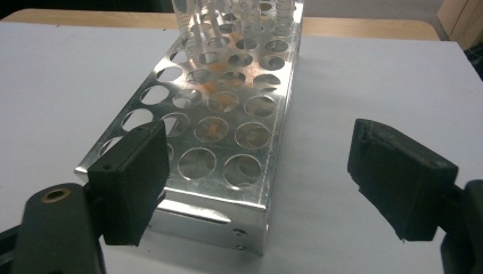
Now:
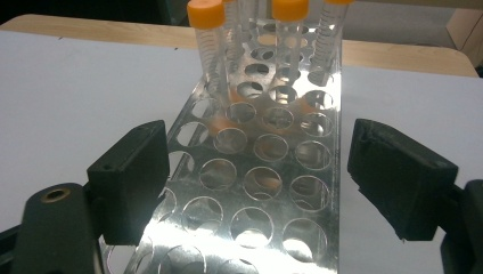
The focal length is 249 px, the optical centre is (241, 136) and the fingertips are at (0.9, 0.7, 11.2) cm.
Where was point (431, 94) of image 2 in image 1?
[393, 55]
